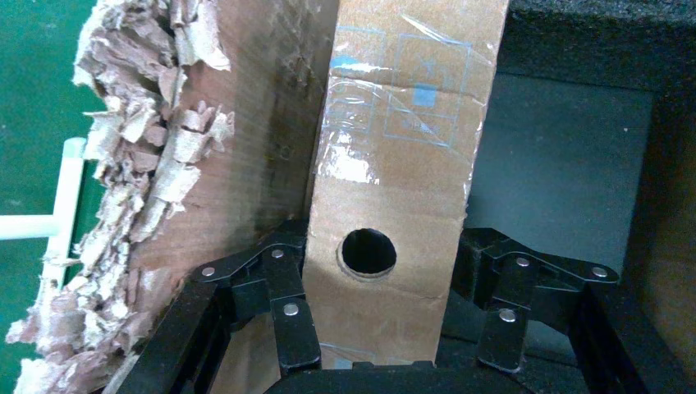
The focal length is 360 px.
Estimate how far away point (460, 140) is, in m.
0.120
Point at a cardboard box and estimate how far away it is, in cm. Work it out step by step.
Position in the image: (412, 73)
Endpoints: (316, 168), (468, 192)
Size in the image = √((468 − 316)² + (192 − 168)²) = 154 px
Actual size ≈ 5.3 cm
Distance = focal length × actual size ÷ size in the image = 360 × 5.3 ÷ 154 = 12.4 cm
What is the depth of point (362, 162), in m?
0.125
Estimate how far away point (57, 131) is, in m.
0.325
